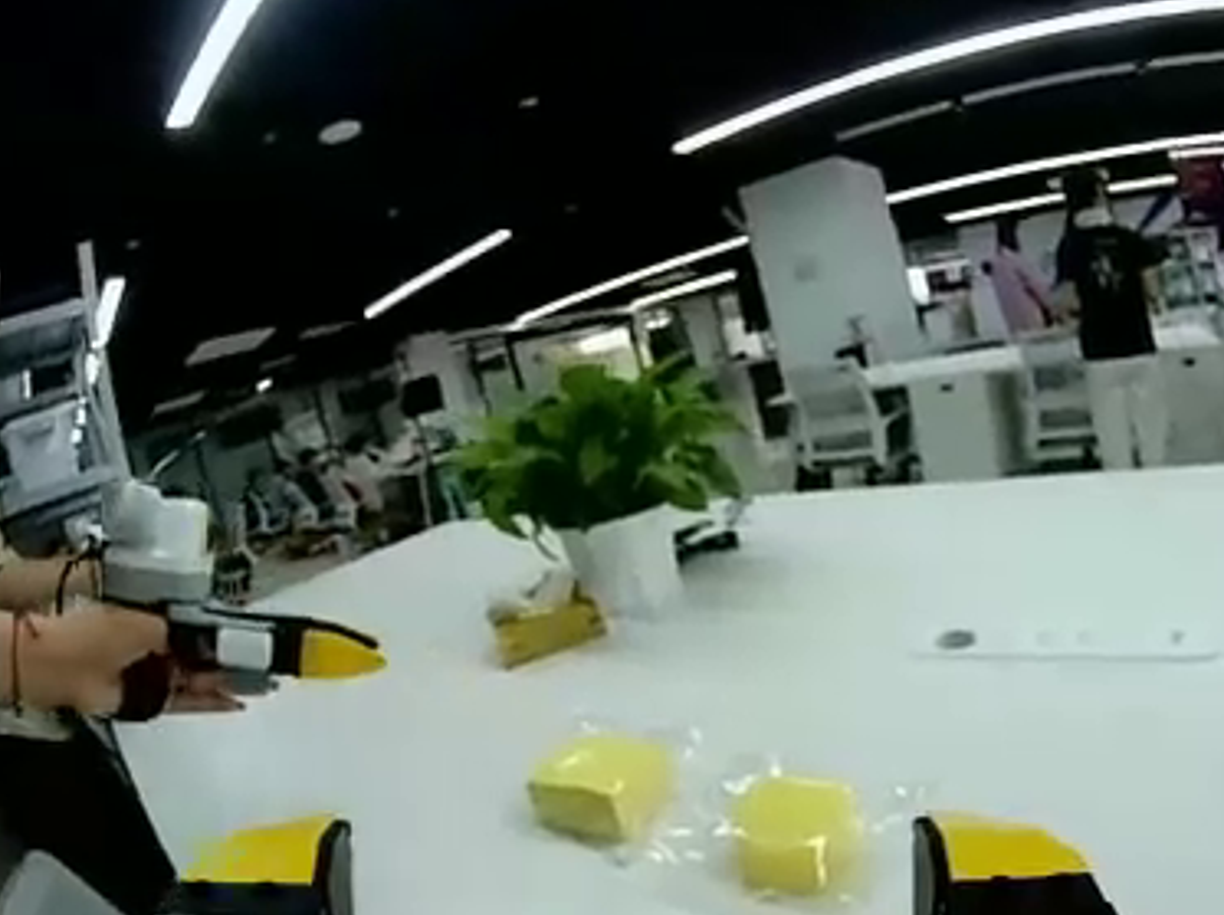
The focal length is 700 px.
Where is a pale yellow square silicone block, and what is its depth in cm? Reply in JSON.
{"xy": [799, 828], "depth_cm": 35.7}
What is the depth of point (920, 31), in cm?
290.3
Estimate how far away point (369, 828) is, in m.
0.515
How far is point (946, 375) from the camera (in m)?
2.938
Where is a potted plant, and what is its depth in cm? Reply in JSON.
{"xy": [585, 467], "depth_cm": 77.3}
